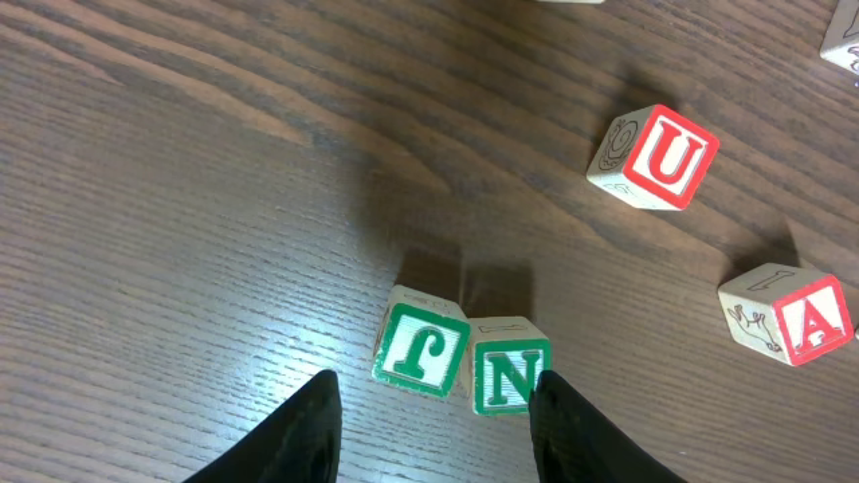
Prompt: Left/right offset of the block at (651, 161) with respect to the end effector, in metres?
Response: Right: 0.082 m.

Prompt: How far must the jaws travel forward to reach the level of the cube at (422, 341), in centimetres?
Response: 5.5 cm.

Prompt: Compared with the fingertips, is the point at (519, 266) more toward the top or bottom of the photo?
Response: Top.

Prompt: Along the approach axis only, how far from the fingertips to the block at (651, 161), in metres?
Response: 0.087 m.

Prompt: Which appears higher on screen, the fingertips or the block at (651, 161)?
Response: The block at (651, 161).

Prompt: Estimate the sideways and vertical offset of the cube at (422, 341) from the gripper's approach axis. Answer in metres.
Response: Left: 0.003 m, down: 0.029 m.

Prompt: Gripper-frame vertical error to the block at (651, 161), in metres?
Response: Up: 0.029 m.

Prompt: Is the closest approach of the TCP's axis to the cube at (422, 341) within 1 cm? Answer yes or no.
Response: No.

